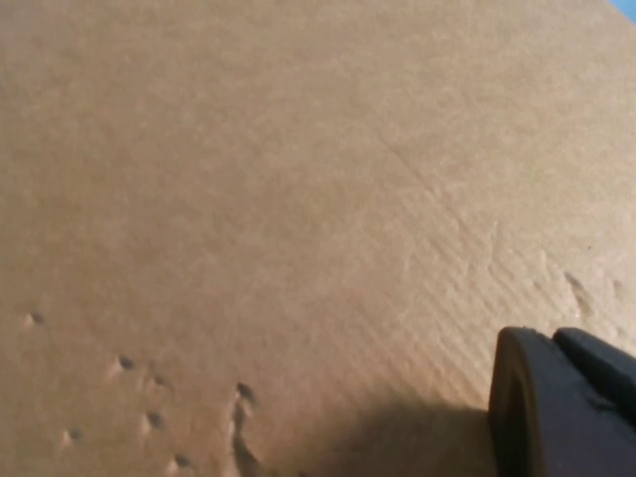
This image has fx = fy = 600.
Identify whichever of the spot at 155,107 and the spot at 92,256 lies farther from the camera. Format: JSON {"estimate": "spot at 155,107"}
Checking: how far is the spot at 155,107 from the spot at 103,433 (m)? Format: JSON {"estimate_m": 0.072}
Estimate depth: the spot at 103,433. Report lengths in m. Format: JSON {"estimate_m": 0.092}
Does the gap between the lens and the spot at 502,56 exceed 0.3 metres? Format: JSON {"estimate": false}
At what distance from the camera does the spot at 256,244 appear (m)? Format: JSON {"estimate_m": 0.120}
How far is it from the spot at 92,256 over to the spot at 256,244 (m)? Format: JSON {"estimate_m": 0.031}
Depth check: which is nearer the camera, the spot at 507,245 or the spot at 298,312? Format: JSON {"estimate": "spot at 298,312"}
